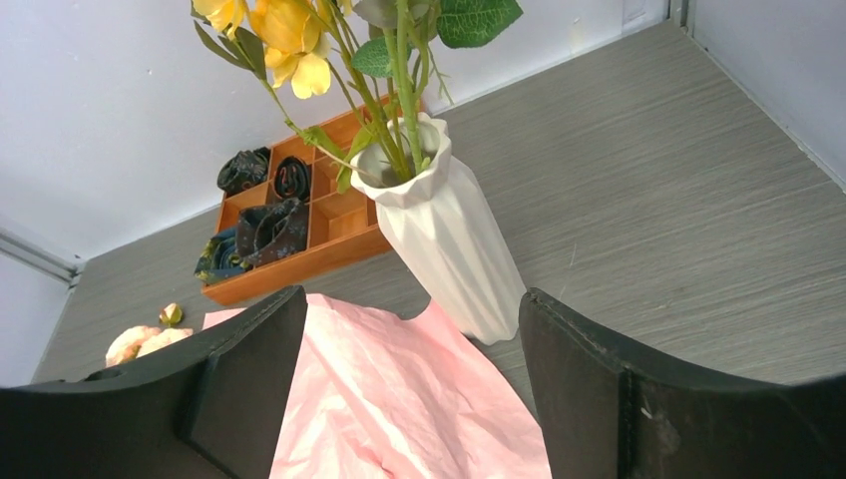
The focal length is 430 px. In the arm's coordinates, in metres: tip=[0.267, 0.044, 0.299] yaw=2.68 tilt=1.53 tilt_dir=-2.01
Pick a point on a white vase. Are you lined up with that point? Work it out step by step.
White vase: at (439, 229)
Where the gripper would land if lowered straight down: (549, 456)
Offset right in the image ≈ -0.019 m
Offset up in the image ≈ 0.104 m
Image right, in the arm's axes = (cos(yaw), sin(yaw)) = (cos(2.68), sin(2.68)) = (-0.895, 0.445)
Image up, in the arm's axes = (-sin(yaw), cos(yaw)) = (-0.445, -0.895)
Move = offset right * image right + offset up * image up = -0.019 * (-0.895, 0.445) + 0.104 * (-0.445, -0.895) = (-0.029, -0.102) m
New position = tip + move = (0.267, 0.044) + (-0.029, -0.102) = (0.238, -0.058) m
Distance to move = sqrt((-0.029)^2 + (-0.102)^2) = 0.106 m
Lined up (within 0.02 m)? 0.106 >= 0.02, so no
